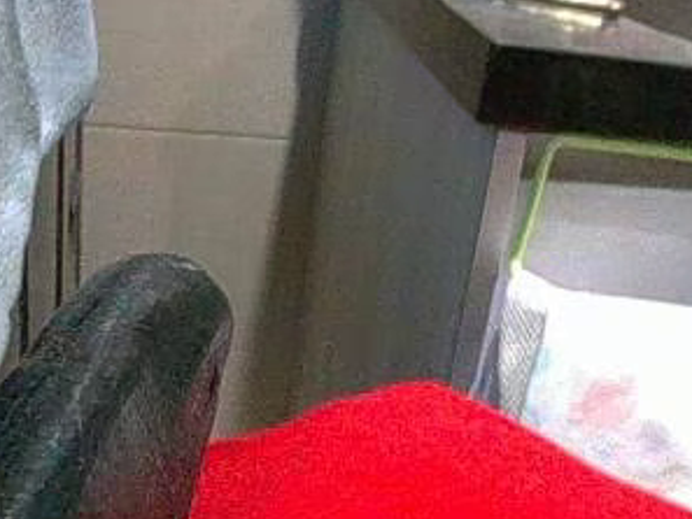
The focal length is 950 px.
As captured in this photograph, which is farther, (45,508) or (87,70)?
(87,70)

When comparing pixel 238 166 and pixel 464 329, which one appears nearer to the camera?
pixel 464 329

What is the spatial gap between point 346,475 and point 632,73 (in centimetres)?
33.5

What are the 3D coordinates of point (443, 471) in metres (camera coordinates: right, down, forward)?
(0.026, 0.056, 0.246)

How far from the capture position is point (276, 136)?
1.058 m

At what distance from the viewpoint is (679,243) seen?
549mm

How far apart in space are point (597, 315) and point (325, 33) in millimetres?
604

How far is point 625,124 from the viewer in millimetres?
507

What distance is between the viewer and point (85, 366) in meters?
0.077

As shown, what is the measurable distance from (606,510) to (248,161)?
0.868 m

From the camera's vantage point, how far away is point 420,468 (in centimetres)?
24.7

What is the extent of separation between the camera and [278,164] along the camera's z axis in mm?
1074

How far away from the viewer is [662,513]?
0.801 ft

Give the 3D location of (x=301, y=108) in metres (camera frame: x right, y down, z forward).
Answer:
(-0.048, -0.167, 1.048)

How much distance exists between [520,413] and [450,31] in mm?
227

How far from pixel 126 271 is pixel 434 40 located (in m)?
0.512

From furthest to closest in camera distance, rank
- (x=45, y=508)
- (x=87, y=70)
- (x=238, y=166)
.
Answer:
(x=238, y=166) → (x=87, y=70) → (x=45, y=508)

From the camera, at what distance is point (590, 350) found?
49.6 centimetres

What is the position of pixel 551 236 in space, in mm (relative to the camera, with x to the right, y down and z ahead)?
(119, -13, 535)

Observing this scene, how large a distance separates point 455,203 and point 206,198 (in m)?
0.569

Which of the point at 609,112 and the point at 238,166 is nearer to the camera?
the point at 609,112

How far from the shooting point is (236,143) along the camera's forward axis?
3.467 feet

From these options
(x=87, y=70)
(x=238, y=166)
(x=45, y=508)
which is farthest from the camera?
(x=238, y=166)
